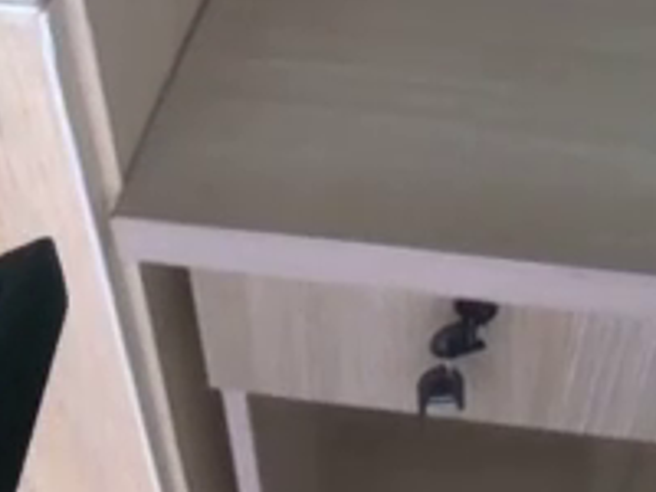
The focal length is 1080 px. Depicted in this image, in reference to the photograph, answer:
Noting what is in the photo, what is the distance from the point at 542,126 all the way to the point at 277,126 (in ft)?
0.432

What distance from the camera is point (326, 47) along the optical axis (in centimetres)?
58.0

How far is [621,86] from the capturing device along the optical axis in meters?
0.556

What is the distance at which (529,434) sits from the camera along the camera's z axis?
1.031m

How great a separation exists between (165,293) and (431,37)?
19.8cm

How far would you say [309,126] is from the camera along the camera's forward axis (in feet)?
1.762

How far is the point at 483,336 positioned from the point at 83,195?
0.199 meters

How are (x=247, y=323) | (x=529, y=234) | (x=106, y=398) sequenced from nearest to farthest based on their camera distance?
1. (x=529, y=234)
2. (x=247, y=323)
3. (x=106, y=398)

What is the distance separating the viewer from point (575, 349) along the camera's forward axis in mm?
521

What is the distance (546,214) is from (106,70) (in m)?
0.206

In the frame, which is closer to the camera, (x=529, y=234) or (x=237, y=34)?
(x=529, y=234)

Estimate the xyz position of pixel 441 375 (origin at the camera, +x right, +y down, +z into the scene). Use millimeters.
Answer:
(55, 64, 511)

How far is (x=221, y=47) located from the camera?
580mm

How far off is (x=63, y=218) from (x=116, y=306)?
0.198 feet

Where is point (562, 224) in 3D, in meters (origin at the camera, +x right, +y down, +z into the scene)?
(0.108, -0.008, 0.488)

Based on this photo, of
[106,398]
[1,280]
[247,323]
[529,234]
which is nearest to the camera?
[1,280]

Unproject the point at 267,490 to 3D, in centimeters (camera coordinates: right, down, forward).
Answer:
(-4.0, 16.6, 71.2)

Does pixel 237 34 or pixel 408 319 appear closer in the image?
pixel 408 319

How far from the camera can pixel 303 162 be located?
52.0 cm

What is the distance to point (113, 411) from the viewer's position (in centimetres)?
60.2

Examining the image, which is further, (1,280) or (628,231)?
(628,231)

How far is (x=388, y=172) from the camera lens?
0.514 meters

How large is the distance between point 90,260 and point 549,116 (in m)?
0.237
